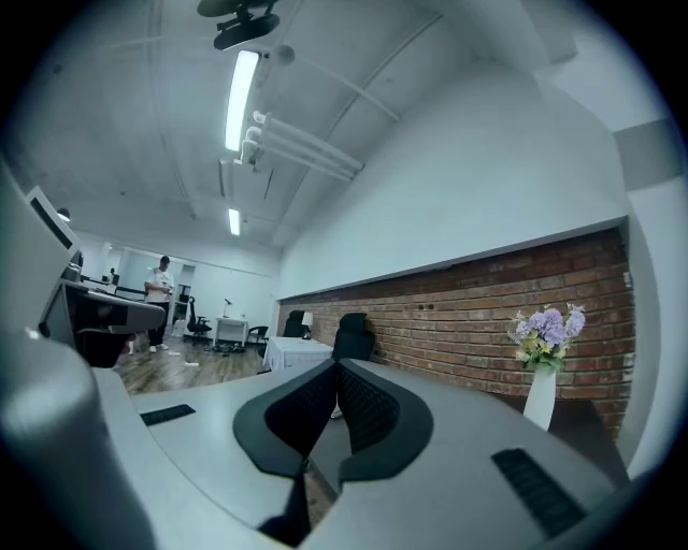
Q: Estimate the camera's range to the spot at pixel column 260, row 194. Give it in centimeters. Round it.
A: ~250 cm.
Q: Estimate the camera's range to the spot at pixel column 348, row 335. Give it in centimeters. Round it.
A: ~133 cm.
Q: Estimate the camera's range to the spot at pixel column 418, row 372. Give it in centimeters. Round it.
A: ~84 cm.
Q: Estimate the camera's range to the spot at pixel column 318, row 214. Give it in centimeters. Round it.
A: ~264 cm.
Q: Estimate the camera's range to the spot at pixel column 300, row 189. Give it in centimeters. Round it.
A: ~247 cm.
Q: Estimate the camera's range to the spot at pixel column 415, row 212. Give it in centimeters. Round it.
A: ~95 cm.
